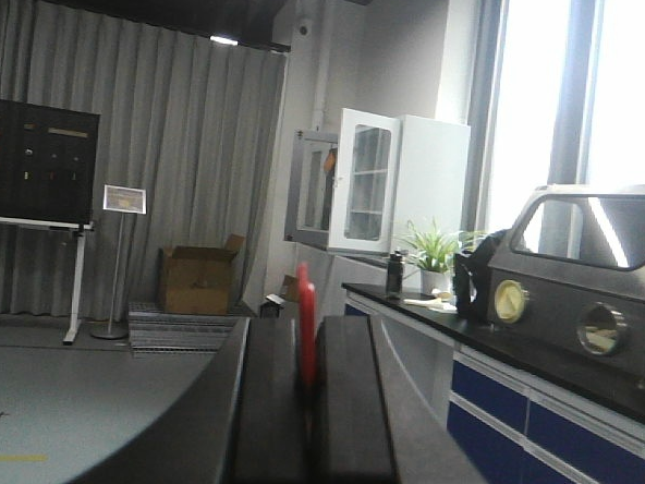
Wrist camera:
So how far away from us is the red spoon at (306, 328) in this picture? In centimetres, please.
10.2 cm
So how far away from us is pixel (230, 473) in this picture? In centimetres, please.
7.6 cm
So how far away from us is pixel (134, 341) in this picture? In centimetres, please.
375.3 cm
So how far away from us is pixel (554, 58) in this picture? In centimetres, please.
306.1 cm
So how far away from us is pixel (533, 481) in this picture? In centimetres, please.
153.9 cm
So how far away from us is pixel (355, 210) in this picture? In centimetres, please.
293.0 cm
